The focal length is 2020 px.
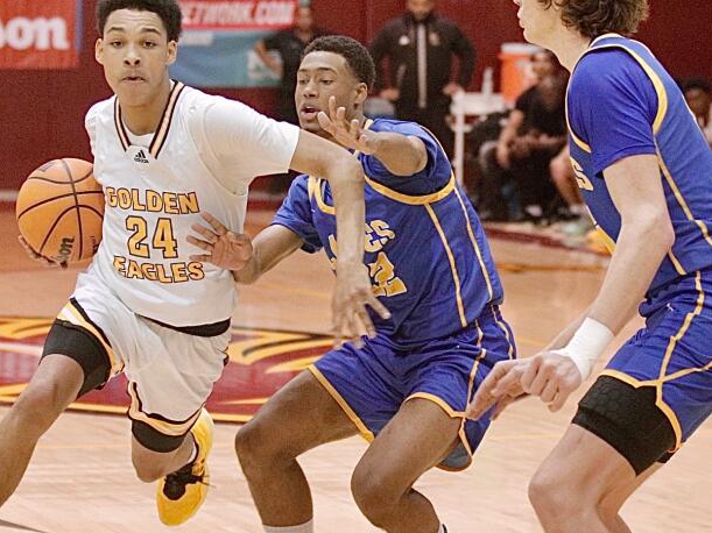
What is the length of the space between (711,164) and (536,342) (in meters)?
6.62

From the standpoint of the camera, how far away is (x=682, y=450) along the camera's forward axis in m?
8.26

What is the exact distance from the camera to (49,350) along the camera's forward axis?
5294 millimetres

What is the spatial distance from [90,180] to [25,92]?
48.5 feet

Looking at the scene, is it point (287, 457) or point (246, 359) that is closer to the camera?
point (287, 457)

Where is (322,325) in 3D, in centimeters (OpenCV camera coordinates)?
(-19, 34, 1161)

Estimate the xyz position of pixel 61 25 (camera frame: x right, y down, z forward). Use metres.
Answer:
(-2.96, -2.43, 20.23)

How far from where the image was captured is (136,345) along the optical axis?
5.50m

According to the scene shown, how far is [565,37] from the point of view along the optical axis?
4373mm

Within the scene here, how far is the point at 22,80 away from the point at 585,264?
742cm

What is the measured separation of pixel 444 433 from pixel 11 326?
264 inches

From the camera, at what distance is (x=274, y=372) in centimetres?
985

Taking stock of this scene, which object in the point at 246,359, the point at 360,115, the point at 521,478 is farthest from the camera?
the point at 246,359

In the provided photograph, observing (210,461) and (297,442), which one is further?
(210,461)

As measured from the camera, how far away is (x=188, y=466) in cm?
614

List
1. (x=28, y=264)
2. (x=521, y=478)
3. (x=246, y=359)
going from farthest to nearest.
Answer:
(x=28, y=264), (x=246, y=359), (x=521, y=478)

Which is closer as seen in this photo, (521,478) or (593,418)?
(593,418)

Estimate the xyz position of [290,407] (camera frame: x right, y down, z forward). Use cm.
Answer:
(-17, 37, 522)

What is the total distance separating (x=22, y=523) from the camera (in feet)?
22.0

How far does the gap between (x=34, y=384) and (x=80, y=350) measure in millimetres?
226

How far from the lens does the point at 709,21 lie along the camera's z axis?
21677 mm

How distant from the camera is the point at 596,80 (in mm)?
4129

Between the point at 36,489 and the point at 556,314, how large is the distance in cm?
555
